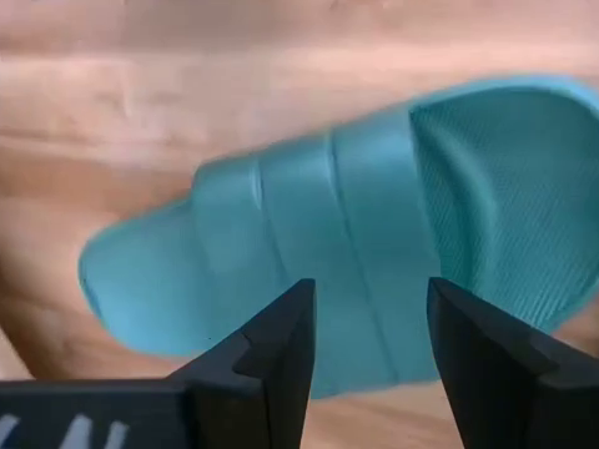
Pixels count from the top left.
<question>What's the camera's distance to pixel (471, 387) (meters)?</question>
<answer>Approx. 0.076 m.</answer>
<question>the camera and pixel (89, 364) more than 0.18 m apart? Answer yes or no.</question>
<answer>Yes.</answer>
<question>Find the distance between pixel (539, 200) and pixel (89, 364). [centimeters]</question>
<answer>Approx. 33.5 cm.</answer>
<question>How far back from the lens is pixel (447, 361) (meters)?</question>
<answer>Approx. 0.087 m.</answer>
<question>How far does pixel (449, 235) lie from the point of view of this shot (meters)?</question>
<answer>Approx. 0.154 m.</answer>
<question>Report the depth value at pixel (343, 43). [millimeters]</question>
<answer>Approx. 166 mm.</answer>
